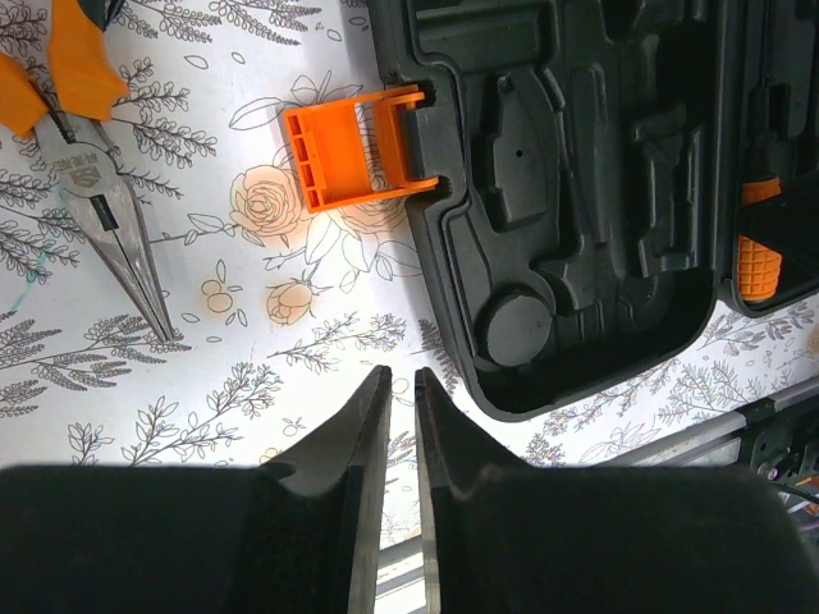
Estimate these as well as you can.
Give me the side offset to the screwdriver located at (758, 262), measured from the fingertips. Use a full sentence.
The off-center distance of the screwdriver located at (758, 262) from the gripper centerline is 178 mm right.

Is the tool case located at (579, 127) sitting left or right of the fingertips? Use a full sentence.
To bring the tool in line with the tool case, nudge it right.

Compute the distance along the gripper's forward axis from the finger tips to the tool case. Use a full sentence.
Along the tool axis, the tool case sits beyond the tool tip by 117 mm.

Distance the end effector must still advance to come level with the screwdriver located at (758, 262)? Use a full sentence.
Counting only the direction the gripper points, the screwdriver located at (758, 262) is ahead of the jaw tips by 97 mm.

